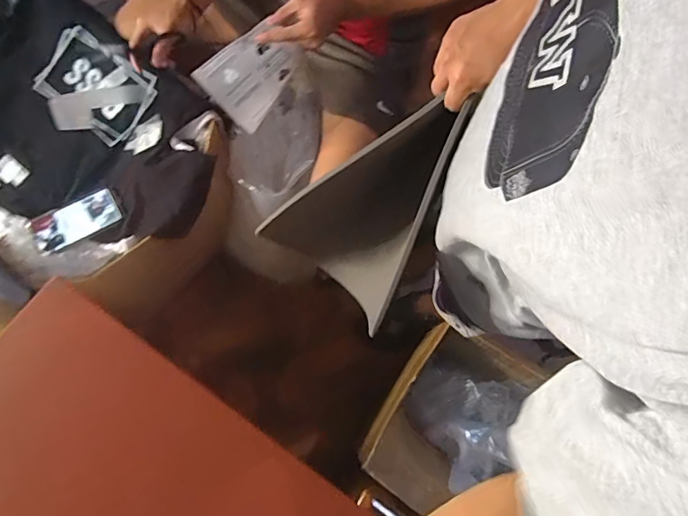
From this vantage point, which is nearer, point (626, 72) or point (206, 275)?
point (626, 72)

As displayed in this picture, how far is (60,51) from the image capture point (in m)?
0.989

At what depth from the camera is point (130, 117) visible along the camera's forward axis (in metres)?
0.962

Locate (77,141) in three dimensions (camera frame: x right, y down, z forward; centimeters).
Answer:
(-55.5, -24.3, 95.8)

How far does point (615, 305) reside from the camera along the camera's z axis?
21.8cm

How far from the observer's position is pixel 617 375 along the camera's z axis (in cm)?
23.5

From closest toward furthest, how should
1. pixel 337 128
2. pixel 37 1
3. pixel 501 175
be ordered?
pixel 501 175 < pixel 337 128 < pixel 37 1

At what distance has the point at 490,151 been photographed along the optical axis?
0.361 metres

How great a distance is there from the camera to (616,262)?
0.717ft

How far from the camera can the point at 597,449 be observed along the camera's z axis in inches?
9.50

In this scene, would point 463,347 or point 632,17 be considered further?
point 463,347

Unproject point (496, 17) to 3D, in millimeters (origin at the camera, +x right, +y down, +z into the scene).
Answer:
(155, -244, 473)

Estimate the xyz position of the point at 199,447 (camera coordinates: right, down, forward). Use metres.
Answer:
(-0.139, 0.183, 0.443)

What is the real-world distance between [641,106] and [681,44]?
0.087 ft

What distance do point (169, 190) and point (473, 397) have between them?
30.65 inches

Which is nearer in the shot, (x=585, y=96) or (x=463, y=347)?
(x=585, y=96)

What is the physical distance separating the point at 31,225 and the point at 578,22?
3.234 ft

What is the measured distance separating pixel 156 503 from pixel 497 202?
0.391m

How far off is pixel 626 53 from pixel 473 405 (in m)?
0.977

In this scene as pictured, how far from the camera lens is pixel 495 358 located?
1.108 meters

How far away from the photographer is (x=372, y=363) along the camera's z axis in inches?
52.84

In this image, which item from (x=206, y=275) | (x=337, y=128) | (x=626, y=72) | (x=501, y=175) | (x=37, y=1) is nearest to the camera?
(x=626, y=72)

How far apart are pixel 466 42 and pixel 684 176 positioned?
0.362 metres
